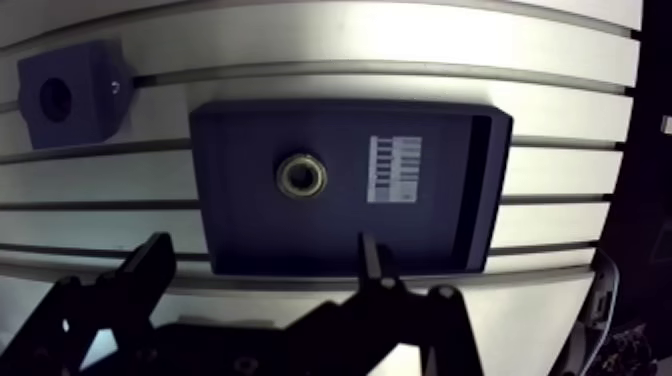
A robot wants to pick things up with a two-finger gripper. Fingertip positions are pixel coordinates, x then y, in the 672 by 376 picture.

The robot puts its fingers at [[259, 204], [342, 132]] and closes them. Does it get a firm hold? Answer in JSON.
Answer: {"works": true}

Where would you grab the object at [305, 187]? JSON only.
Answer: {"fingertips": [[265, 164], [341, 182]]}

